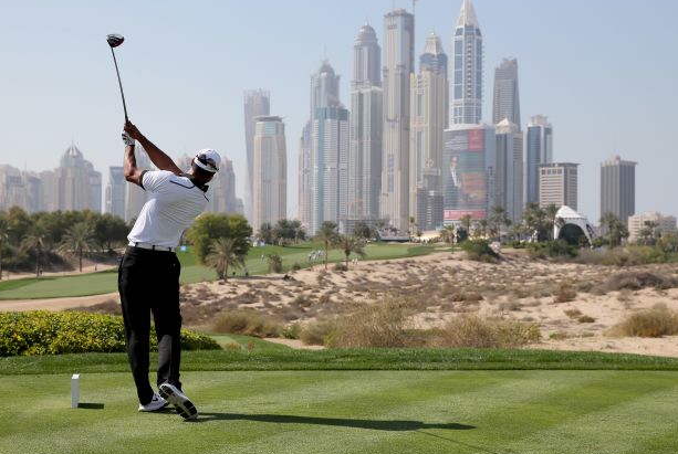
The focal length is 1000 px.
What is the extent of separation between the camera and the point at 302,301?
5931 centimetres

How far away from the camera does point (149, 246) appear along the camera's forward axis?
8196 mm

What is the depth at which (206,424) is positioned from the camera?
7620 millimetres

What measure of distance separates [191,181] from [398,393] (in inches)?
115

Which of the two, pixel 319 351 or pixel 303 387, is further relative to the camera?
pixel 319 351

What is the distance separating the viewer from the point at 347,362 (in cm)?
1298

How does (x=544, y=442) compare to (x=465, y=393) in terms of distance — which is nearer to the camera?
(x=544, y=442)

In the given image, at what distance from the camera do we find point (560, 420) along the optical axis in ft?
26.6

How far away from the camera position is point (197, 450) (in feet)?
22.0

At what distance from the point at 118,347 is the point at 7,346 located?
1732 mm

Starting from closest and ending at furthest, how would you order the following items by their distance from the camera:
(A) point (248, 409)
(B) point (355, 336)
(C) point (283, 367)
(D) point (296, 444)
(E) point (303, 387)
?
(D) point (296, 444) < (A) point (248, 409) < (E) point (303, 387) < (C) point (283, 367) < (B) point (355, 336)

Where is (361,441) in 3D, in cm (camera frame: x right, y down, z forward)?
(16, 151, 706)

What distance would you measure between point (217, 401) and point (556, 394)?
10.6 ft

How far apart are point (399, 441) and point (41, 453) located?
2.43 m

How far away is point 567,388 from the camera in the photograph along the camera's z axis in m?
10.1

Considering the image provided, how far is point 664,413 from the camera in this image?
855 cm

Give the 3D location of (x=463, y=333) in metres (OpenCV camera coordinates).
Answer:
(2.66, 2.26, 21.31)

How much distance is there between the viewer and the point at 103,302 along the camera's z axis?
58710 mm

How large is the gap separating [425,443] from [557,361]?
24.6ft

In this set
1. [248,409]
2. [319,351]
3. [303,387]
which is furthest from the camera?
[319,351]

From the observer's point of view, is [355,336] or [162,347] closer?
[162,347]

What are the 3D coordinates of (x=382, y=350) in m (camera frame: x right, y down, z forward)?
(0.67, 1.92, 15.53)

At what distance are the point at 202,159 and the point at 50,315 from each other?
8.59 m
